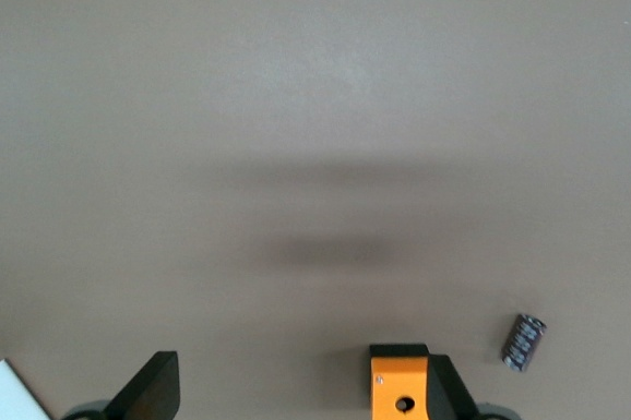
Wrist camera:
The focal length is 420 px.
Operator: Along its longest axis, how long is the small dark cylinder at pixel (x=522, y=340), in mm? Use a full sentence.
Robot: The longest measurement of the small dark cylinder at pixel (x=522, y=340) is around 67 mm.
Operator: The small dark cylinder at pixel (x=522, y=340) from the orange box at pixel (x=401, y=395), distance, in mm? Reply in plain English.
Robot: Straight-line distance, the small dark cylinder at pixel (x=522, y=340) to the orange box at pixel (x=401, y=395): 160 mm.
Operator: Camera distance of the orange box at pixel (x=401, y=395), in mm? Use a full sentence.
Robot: The scene depth at the orange box at pixel (x=401, y=395) is 467 mm.
